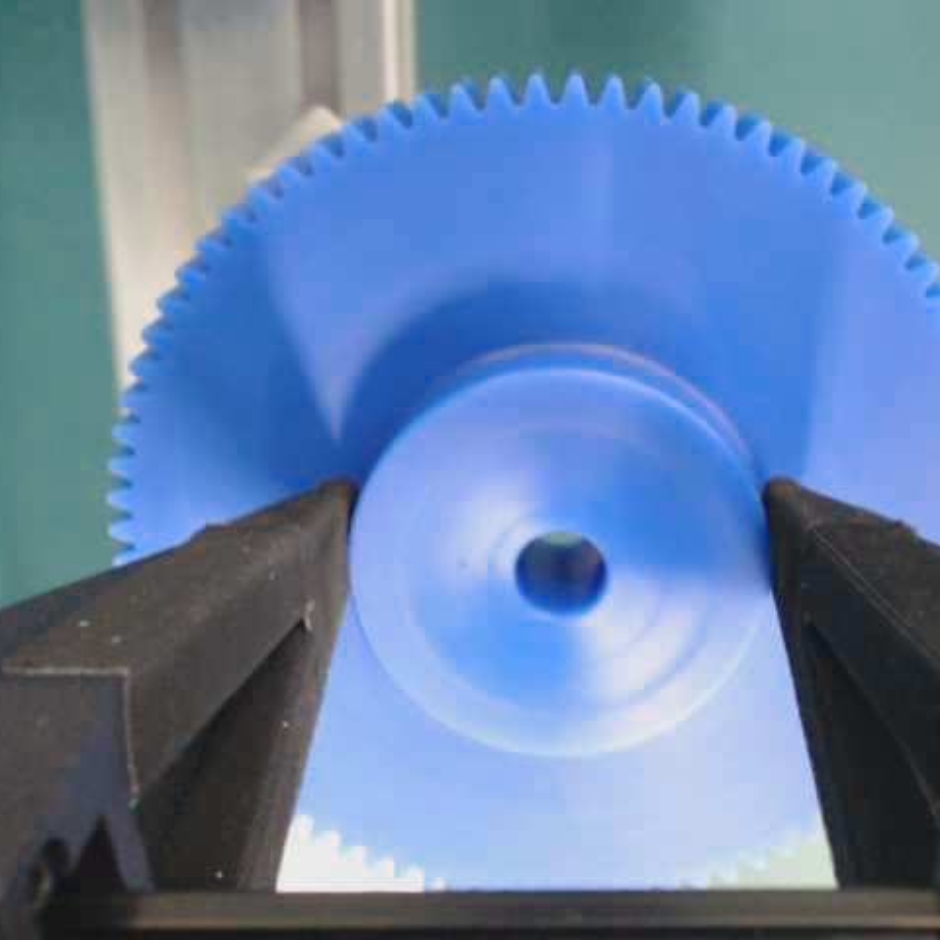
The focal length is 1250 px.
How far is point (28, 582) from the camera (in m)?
0.306
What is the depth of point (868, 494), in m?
0.170
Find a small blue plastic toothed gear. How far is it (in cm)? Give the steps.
Position in the image: (566, 318)
Endpoints: (316, 820), (776, 132)
Span in pixels = √((776 − 316)² + (820 − 132)²) = 828 px
Physical span ≈ 11.4 cm
Distance = focal length × physical span / span in pixels = 1250 × 11.4 / 828 = 17.2 cm
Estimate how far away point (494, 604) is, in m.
0.162
